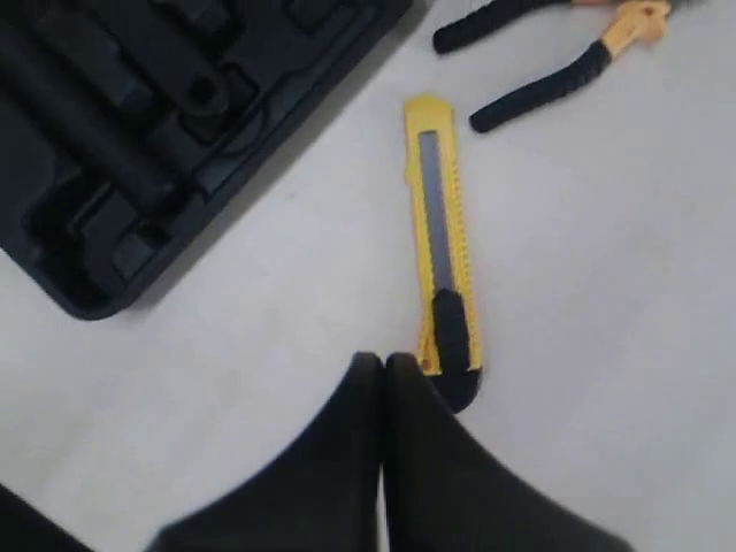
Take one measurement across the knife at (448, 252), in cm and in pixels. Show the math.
Physical span ≈ 2.5 cm
Endpoints: (416, 255), (469, 251)
Apparent span = √((469 − 416)² + (255 − 251)²) = 53 px
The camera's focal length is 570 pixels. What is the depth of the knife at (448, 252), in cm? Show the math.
Distance from the camera = focal length × physical span / apparent span = 570 × 2.5 / 53 = 26.9 cm
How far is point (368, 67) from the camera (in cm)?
27.8
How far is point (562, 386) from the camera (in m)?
0.276
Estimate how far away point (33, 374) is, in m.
0.279
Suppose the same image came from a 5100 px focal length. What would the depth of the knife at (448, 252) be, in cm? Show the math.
Distance from the camera = focal length × physical span / apparent span = 5100 × 2.5 / 53 = 240.6 cm
